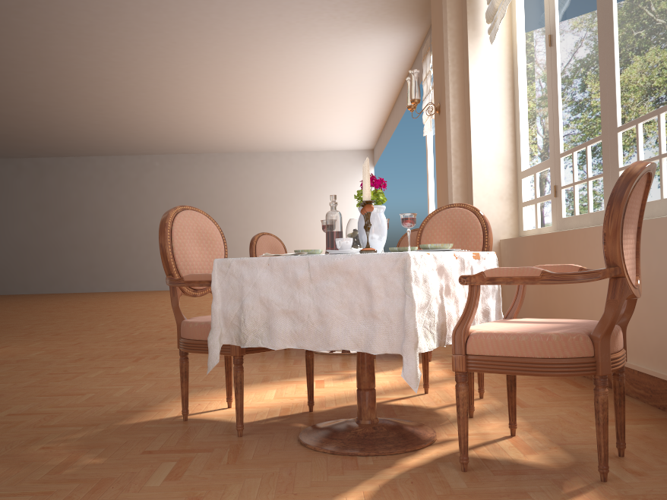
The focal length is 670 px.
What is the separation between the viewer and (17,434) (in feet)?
8.82

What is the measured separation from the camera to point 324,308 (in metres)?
2.14

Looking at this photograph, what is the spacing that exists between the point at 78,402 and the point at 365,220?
1.87 m

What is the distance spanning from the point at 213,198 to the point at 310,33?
10.7 m

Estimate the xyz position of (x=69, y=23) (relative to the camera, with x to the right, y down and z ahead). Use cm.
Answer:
(-358, -307, 911)

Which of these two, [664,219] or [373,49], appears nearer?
[664,219]

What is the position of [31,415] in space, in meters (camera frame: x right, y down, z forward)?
(-1.36, 0.75, 3.04)

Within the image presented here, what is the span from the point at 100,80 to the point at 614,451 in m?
11.5

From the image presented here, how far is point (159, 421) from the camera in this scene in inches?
112

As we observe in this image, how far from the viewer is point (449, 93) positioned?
5471 millimetres

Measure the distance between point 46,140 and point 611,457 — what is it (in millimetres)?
17498

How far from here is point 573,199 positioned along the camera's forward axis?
411 centimetres

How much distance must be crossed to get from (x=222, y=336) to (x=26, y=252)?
63.3 feet

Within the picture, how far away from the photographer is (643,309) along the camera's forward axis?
295cm

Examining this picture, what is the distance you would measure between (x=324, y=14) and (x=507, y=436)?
766cm

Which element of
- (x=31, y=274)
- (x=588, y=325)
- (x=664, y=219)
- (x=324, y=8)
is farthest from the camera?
(x=31, y=274)

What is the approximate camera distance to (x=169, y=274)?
2.87 m

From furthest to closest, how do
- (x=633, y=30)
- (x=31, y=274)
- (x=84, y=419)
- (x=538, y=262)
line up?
(x=31, y=274) → (x=538, y=262) → (x=633, y=30) → (x=84, y=419)

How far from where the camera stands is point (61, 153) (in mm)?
19157

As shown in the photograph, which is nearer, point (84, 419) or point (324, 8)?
point (84, 419)

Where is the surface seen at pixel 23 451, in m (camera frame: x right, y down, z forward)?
(-1.12, 0.73, 2.43)

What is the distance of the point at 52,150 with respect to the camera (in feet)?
61.2

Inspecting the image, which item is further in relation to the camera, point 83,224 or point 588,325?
point 83,224
